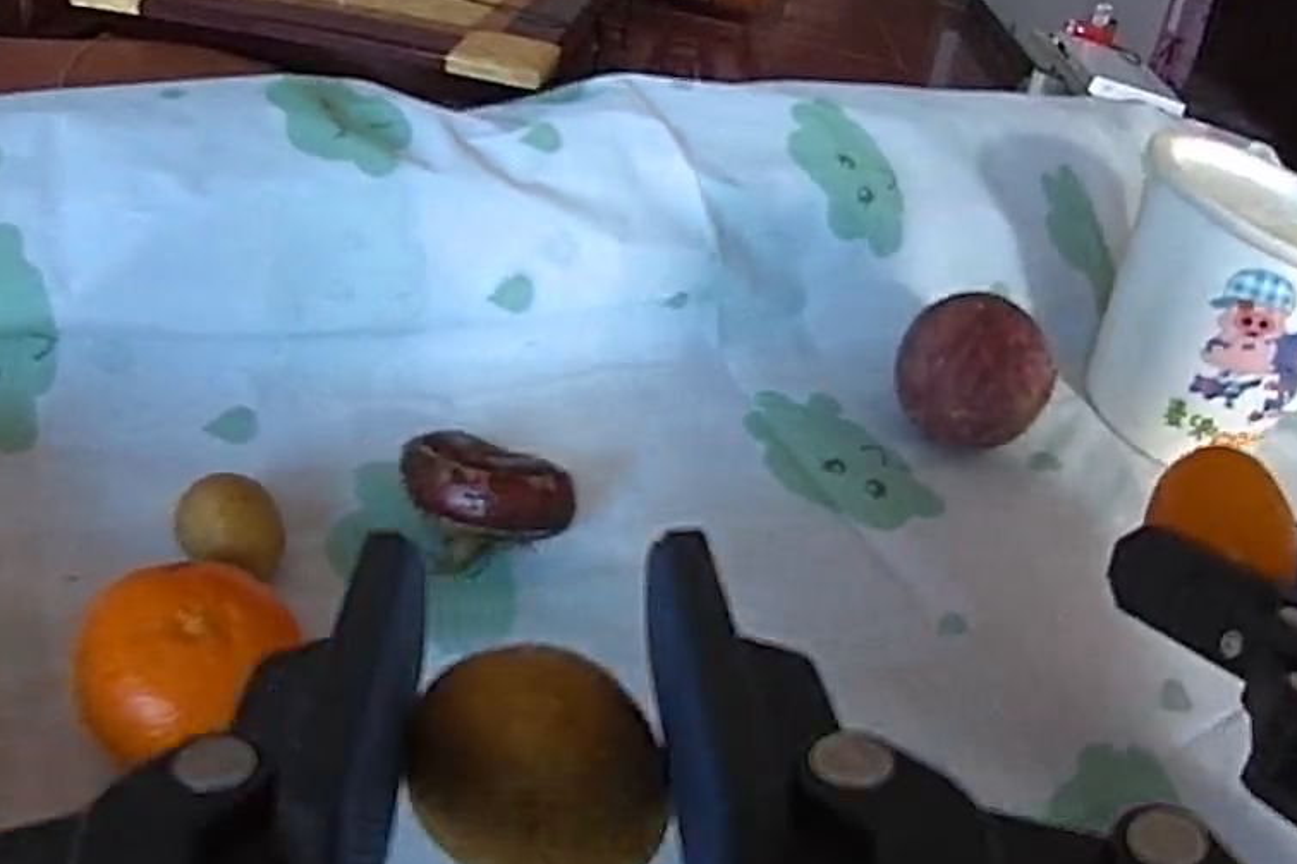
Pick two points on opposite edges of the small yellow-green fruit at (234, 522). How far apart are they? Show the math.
Real size ≈ 2.6 cm
Edge pixels: (176, 504), (286, 539)
Size in pixels = √((286 − 176)² + (539 − 504)²) = 115 px
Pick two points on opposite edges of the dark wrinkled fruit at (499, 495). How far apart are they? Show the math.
Real size ≈ 4.3 cm
Edge pixels: (399, 463), (573, 520)
Size in pixels = √((573 − 399)² + (520 − 463)²) = 183 px
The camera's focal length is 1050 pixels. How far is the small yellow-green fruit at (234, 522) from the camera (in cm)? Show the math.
Depth = focal length × real size ÷ size in pixels = 1050 × 2.6 ÷ 115 = 23.7 cm
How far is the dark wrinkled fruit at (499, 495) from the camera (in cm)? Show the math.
Depth = focal length × real size ÷ size in pixels = 1050 × 4.3 ÷ 183 = 24.7 cm
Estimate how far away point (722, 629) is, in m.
0.098
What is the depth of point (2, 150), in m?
0.271
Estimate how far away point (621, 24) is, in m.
2.235
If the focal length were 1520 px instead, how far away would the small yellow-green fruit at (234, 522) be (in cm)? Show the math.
Depth = focal length × real size ÷ size in pixels = 1520 × 2.6 ÷ 115 = 34.4 cm
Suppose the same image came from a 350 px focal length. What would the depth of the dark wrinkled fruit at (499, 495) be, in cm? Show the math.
Depth = focal length × real size ÷ size in pixels = 350 × 4.3 ÷ 183 = 8.2 cm
